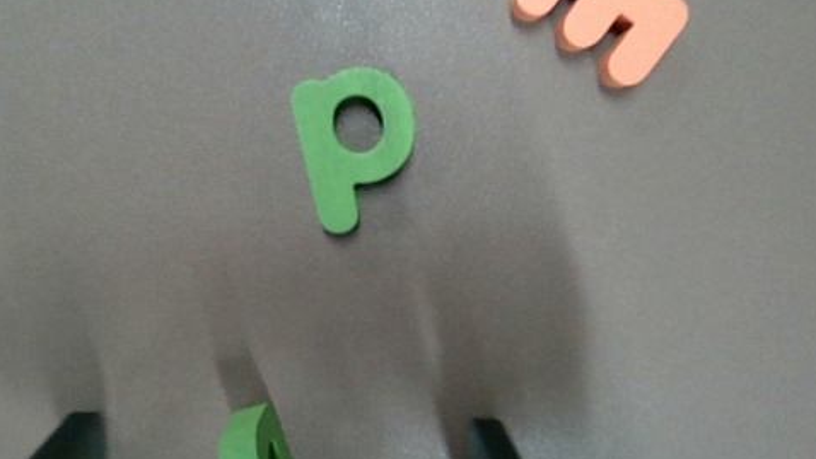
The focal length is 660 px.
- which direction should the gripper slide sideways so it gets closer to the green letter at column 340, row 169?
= right
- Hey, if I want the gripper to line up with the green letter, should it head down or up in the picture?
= up
